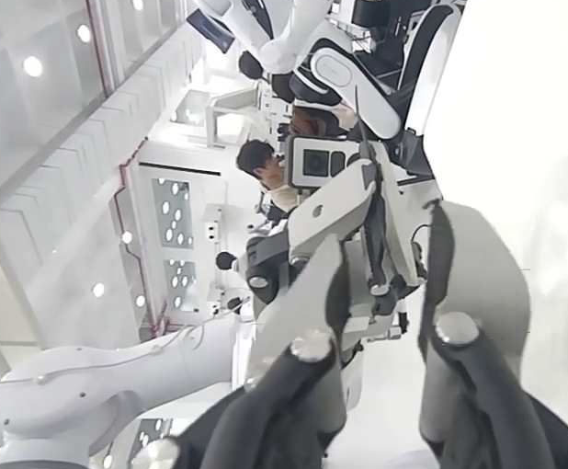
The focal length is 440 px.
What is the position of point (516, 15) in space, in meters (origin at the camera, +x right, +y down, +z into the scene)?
(0.209, -0.197, 0.335)

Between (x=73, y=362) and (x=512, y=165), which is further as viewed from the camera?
(x=73, y=362)

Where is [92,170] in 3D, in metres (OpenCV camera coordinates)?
(-2.079, -0.730, 5.500)

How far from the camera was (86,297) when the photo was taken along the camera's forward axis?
595.8cm

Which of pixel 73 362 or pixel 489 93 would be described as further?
pixel 73 362

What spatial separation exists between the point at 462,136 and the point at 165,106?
20.728 feet

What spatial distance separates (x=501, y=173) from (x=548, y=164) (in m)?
0.067

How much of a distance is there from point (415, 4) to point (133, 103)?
4.342 m

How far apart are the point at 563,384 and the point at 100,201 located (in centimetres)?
603.5

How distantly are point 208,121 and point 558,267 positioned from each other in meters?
5.959

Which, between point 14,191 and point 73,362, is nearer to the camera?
point 73,362

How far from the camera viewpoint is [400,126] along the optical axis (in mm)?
1762

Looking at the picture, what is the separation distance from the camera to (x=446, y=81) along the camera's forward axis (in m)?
0.498

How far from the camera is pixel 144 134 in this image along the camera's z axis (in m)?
6.076

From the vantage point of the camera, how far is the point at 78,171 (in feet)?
17.548

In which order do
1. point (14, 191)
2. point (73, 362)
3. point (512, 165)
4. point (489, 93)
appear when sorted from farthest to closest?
point (14, 191)
point (73, 362)
point (489, 93)
point (512, 165)

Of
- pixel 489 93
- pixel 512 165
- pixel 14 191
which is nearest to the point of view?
pixel 512 165

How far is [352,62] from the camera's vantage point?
1.622m

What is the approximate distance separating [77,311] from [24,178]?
1.770m

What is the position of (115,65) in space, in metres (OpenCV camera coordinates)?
(-1.950, -2.088, 5.867)

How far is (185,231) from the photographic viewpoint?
240.63 inches

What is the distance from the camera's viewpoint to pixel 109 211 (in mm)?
6128

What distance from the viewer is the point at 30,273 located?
16.732 feet
